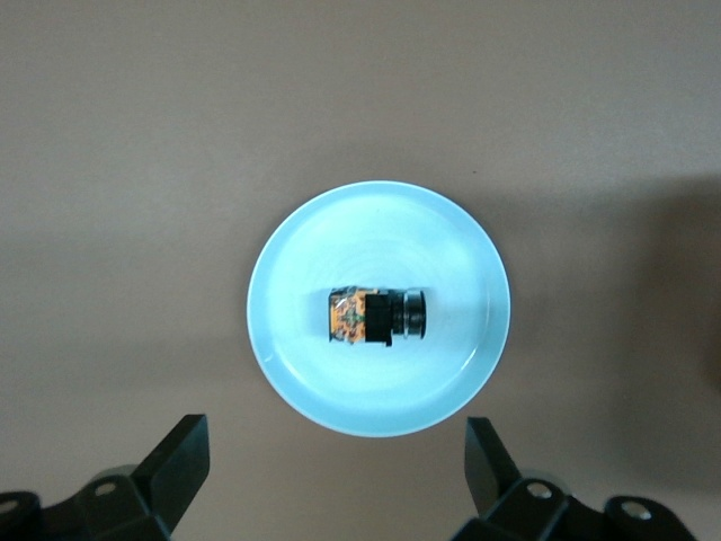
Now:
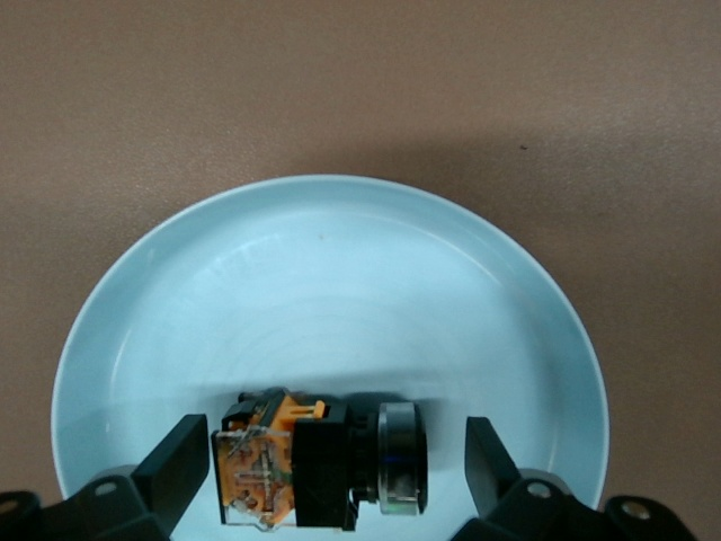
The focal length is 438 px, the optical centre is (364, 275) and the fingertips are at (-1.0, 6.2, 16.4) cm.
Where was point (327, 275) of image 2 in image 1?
[379, 229]
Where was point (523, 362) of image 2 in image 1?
[472, 273]
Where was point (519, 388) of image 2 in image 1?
[470, 286]
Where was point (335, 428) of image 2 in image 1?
[384, 296]
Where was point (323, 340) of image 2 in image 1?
[376, 261]
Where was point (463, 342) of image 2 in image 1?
[443, 263]
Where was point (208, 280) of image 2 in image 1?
[320, 230]
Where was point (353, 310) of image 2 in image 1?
[390, 246]
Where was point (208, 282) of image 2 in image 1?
[320, 231]
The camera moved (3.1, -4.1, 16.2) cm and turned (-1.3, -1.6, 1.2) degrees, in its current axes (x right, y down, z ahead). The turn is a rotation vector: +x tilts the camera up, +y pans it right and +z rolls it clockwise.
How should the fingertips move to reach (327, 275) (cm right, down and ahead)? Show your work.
In image 1: (379, 229)
Lens distortion: small
Without the rotation = (379, 229) rotated by (1.3, 1.6, -1.2) degrees = (390, 218)
Shift in x = 390 - 327 = 63 px
Pixels from centre = 390 - 364 = 26 px
Depth = (focal length * move right - pixels from centre * move ahead) / shift = (438 * 3.1 - 26 * 16.2) / 63 = (1357.8 - 421.2) / 63 = 936.6 / 63 = 14.9 cm
Right of the camera = (x - centre x) * depth / focal length = (327 - 364) * 14.9 / 438 = -1.3 cm
Down from the camera = (y - centre y) * depth / focal length = (275 - 275) * 14.9 / 438 = 0.0 cm
From the fingertips = (right, down, depth) - fingertips = (-1.3, 0.0, 14.9) - (-1.0, 6.2, 16.4) = (-0.3, -6.2, -1.5) cm
Between the fingers? no
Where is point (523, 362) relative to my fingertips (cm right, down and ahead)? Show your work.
In image 1: (472, 273)
Lens distortion: small
Without the rotation = (472, 273) rotated by (1.3, 1.6, -1.2) degrees = (485, 261)
Shift in y = 261 - 362 = -101 px
Pixels from centre = 261 - 275 = -14 px
Depth = (focal length * move down - pixels from centre * move ahead) / shift = (438 * (-4.1) - (-14) * 16.2) / (-101) = (-1795.8 - (-226.8)) / (-101) = -1569 / (-101) = 15.5 cm
Right of the camera = (x - centre x) * depth / focal length = (523 - 364) * 15.5 / 438 = 5.6 cm
Down from the camera = (y - centre y) * depth / focal length = (362 - 275) * 15.5 / 438 = 3.1 cm
From the fingertips = (right, down, depth) - fingertips = (5.6, 3.1, 15.5) - (-1.0, 6.2, 16.4) = (6.6, -3.1, -0.9) cm
Between the fingers? no
